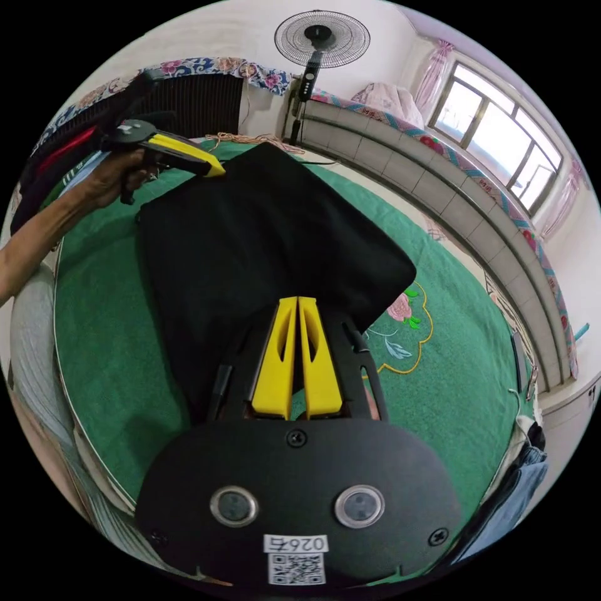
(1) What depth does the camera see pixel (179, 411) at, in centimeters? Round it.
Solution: 13cm
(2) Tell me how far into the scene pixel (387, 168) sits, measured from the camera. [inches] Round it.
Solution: 34in
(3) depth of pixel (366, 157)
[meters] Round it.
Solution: 0.90m
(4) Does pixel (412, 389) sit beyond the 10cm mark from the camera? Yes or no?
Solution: Yes
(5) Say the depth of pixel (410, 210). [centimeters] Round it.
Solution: 52cm
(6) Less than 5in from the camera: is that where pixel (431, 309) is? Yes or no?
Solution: No
